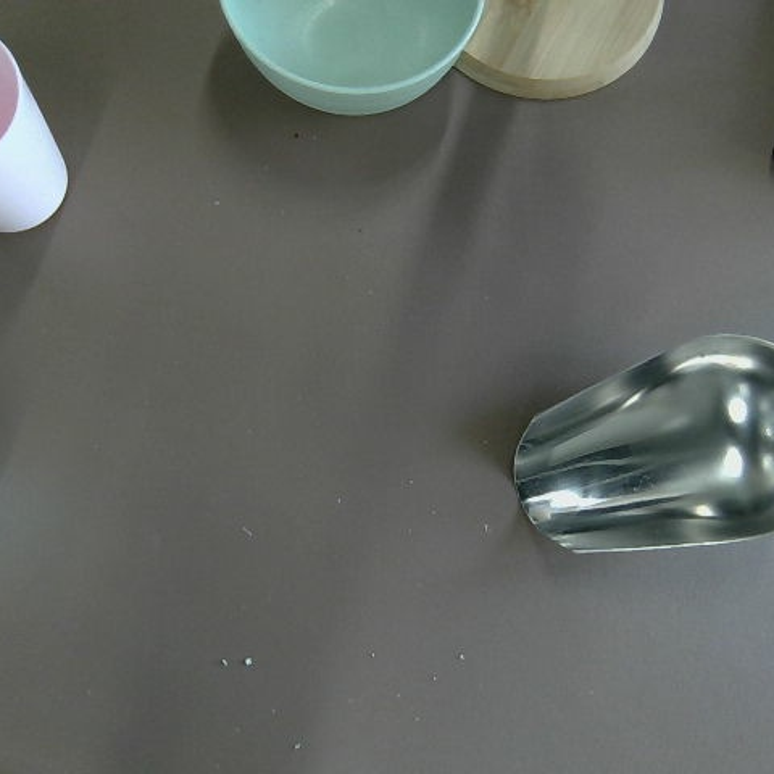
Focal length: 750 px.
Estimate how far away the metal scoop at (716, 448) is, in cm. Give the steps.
Real size ≈ 9.9 cm
Endpoints: (707, 338), (724, 540)
Apparent size = √((724 - 707)² + (540 - 338)²) = 203 px
Distance from the camera = focal length × real size / apparent size = 750 × 9.9 / 203 = 36.6 cm
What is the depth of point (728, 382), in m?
0.372
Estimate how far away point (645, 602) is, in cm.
37.9
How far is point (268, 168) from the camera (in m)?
0.411
